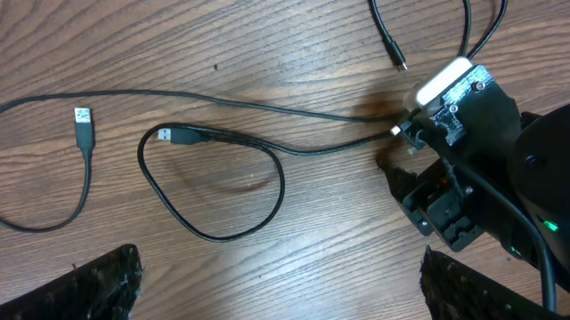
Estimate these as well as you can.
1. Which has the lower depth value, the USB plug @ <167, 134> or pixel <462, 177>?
Pixel <462, 177> is closer to the camera.
